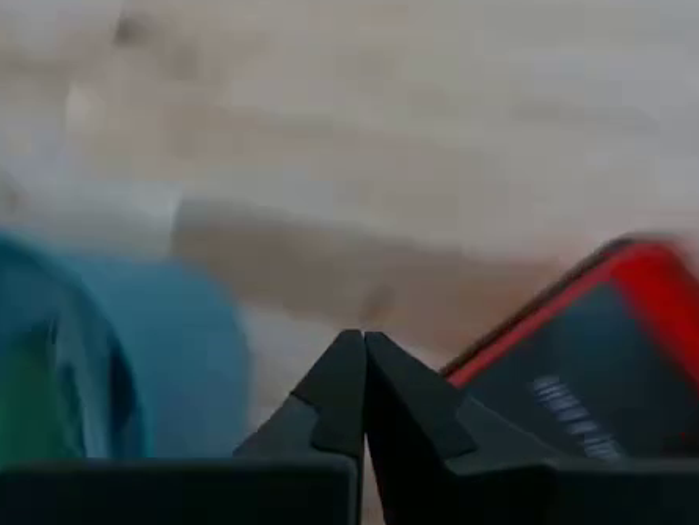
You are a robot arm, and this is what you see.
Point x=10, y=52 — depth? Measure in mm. 246
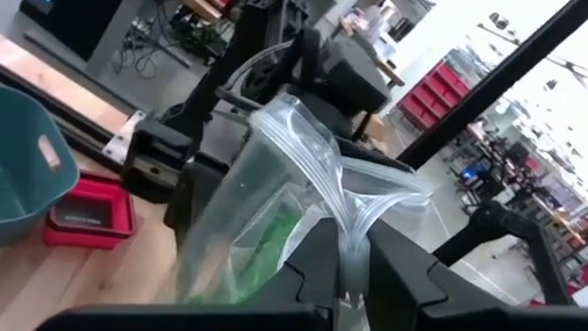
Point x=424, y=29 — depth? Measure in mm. 4582
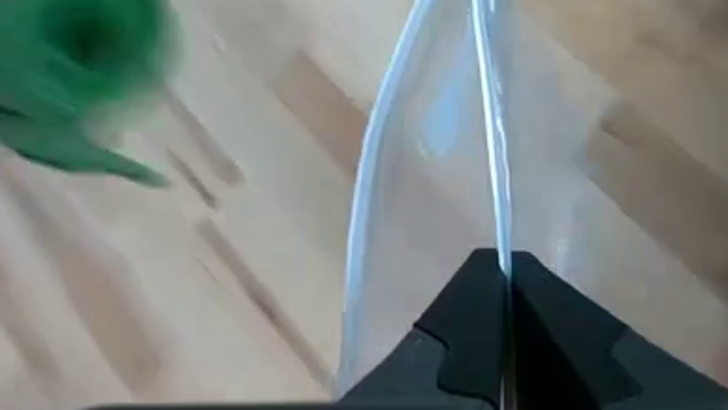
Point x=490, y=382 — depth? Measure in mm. 63
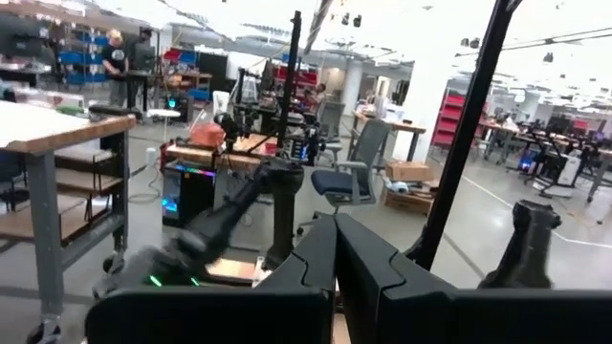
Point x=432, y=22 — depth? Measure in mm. 4521
